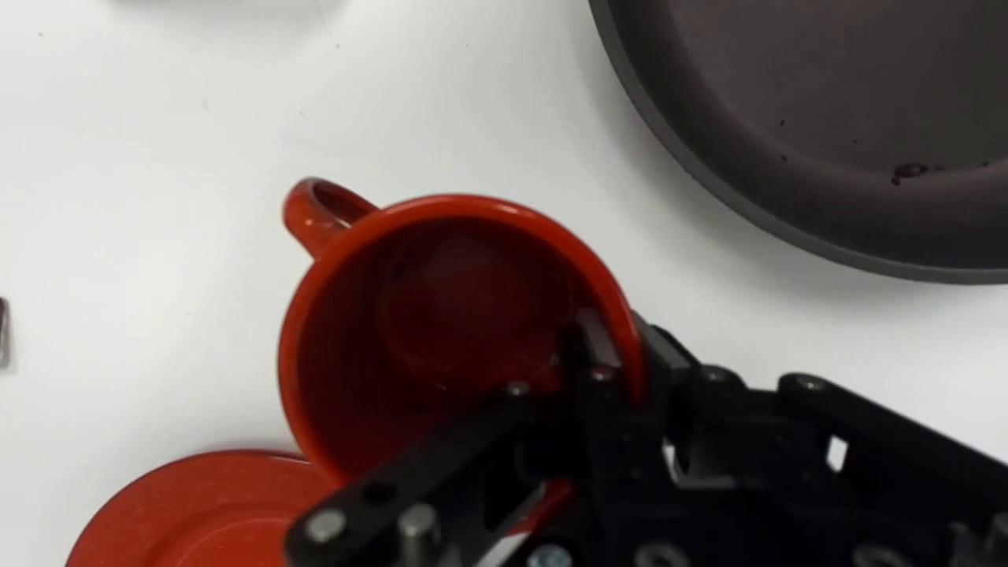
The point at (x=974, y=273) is 5.0cm above the table.
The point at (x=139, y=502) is 1.6cm above the table.
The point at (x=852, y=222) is 1.8cm above the table.
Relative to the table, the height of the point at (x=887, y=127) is 0.0cm.
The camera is 29.6cm above the table.
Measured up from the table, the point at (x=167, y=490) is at 1.5cm.
